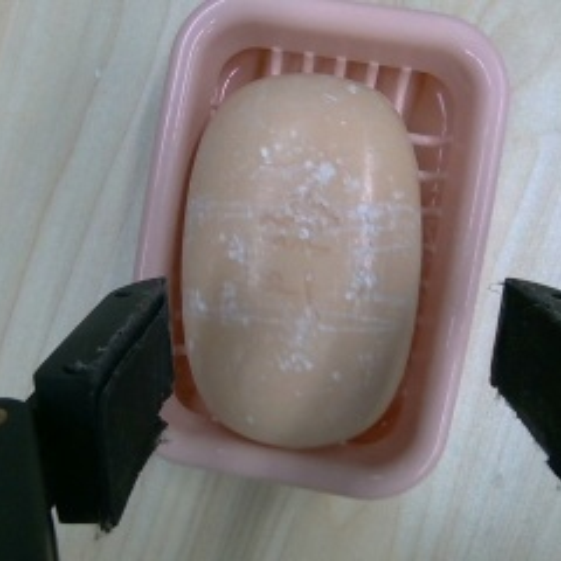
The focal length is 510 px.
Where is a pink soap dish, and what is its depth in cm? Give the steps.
Position in the image: (414, 52)
Opposite edges: (146, 214), (480, 270)
Span in pixels = √((480 - 146)² + (270 - 214)²) = 339 px
Real span ≈ 8.6 cm
Depth = focal length × real span / span in pixels = 510 × 8.6 / 339 = 12.9 cm
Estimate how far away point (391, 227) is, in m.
0.11
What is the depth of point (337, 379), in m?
0.12
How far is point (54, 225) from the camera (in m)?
0.16
